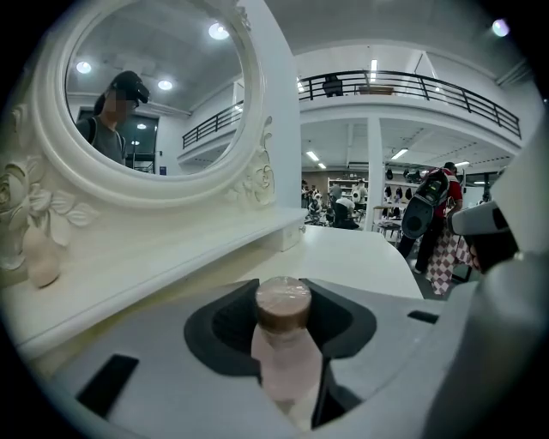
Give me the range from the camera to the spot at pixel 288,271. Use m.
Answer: about 0.24 m
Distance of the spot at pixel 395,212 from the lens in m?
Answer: about 2.37 m
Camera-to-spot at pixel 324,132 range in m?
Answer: about 2.77 m
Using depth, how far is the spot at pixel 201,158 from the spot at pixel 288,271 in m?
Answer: about 5.31 m
